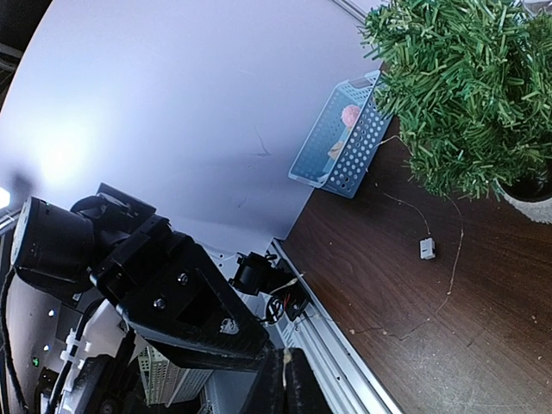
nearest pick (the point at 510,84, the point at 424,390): the point at 510,84
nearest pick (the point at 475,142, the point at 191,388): the point at 475,142
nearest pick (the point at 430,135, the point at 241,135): the point at 430,135
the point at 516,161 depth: 6.1 inches
